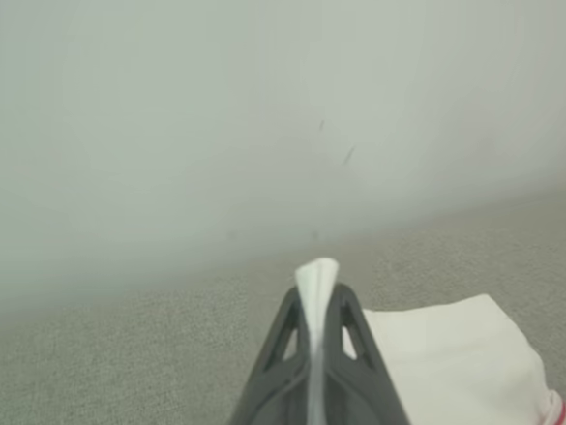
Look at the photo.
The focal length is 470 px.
[request] How far into the scene is point [372, 100], counting from the camera?
[reply] The distance from the camera to point [372, 100] is 18.0 inches.
[request] I'd like the distance from the camera to point [44, 205].
[reply] The distance between the camera and point [44, 205] comes out to 15.6 inches.
[request] Any idea how far point [381, 86] is from point [443, 130]?
[reply] The direct distance between point [381, 86] and point [443, 130] works out to 3.8 inches.
[request] distance camera point [124, 181]
[reply] The distance from the camera to point [124, 181] is 16.1 inches.
[request] Compute the depth of point [224, 138] in camera coordinates.
[reply] In camera coordinates, point [224, 138] has a depth of 16.7 inches.
[request] closer one? point [272, 99] / point [443, 130]
[reply] In the comparison between point [272, 99] and point [443, 130], the closer to the camera is point [272, 99].
[request] How far from the camera would you say point [381, 86] is?
[reply] Point [381, 86] has a depth from the camera of 17.9 inches.
[request] How far is point [224, 138] to point [372, 100]?
[reply] The distance separating point [224, 138] and point [372, 100] is roughly 5.7 inches.
